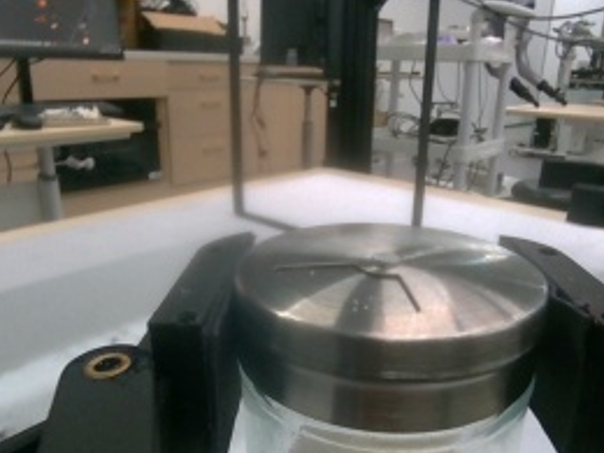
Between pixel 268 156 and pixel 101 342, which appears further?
pixel 268 156

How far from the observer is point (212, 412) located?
7.2 cm

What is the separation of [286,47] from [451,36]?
63.9 centimetres

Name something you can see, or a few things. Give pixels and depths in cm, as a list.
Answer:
- jar [389, 421]: 6.7 cm
- brushed metal lid [389, 296]: 7.4 cm

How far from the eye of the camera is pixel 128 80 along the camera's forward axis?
2652 mm

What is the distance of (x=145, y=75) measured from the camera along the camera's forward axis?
2710mm

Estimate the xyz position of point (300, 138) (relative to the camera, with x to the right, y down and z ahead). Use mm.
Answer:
(-1, -402, 2320)

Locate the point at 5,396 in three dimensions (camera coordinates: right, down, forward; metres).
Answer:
(-0.132, 0.076, 0.229)

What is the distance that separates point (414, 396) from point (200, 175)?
3101 millimetres

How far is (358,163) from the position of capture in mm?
1606

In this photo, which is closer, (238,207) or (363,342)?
(363,342)

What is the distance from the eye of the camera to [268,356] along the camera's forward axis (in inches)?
2.84

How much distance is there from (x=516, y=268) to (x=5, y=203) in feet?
5.853

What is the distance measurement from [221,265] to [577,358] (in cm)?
5.8

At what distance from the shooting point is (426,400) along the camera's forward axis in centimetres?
6.6

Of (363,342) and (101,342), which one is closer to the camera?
(363,342)

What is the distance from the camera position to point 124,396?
0.063 m

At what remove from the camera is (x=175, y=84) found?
9.337 ft
